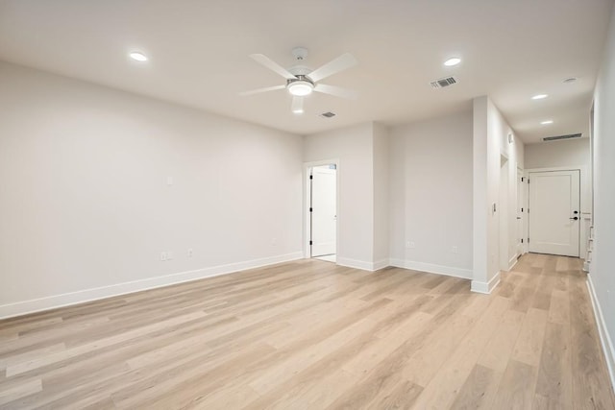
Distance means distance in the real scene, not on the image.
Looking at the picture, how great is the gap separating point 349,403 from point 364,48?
117 inches

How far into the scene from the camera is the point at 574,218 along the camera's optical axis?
6586mm

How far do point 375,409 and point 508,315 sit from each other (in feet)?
7.70

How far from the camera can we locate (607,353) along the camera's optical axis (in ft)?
7.43

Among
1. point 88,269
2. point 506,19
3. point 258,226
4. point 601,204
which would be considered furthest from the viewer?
point 258,226

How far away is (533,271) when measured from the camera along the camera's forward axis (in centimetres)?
524

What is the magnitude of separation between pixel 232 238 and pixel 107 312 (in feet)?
7.26

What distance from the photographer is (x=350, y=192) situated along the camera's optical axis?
5.64 meters

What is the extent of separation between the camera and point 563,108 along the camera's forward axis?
450 cm

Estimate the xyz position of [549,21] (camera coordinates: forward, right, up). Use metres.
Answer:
(2.33, 1.97, 1.50)

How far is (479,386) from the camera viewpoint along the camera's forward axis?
6.50 feet

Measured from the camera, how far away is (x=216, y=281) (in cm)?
457

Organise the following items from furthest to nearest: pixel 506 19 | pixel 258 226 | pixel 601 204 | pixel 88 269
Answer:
1. pixel 258 226
2. pixel 88 269
3. pixel 601 204
4. pixel 506 19

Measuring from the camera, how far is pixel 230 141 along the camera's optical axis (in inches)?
204

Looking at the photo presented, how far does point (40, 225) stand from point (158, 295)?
5.14 feet

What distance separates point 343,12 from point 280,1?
0.50 meters

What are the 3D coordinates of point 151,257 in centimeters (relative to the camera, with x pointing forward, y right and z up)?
(421, -230, -78)

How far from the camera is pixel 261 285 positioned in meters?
4.37

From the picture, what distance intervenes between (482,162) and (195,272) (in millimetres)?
4670

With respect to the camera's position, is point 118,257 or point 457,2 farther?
point 118,257

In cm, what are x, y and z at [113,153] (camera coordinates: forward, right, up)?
(385, -261, 70)

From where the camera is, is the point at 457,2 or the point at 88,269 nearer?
the point at 457,2
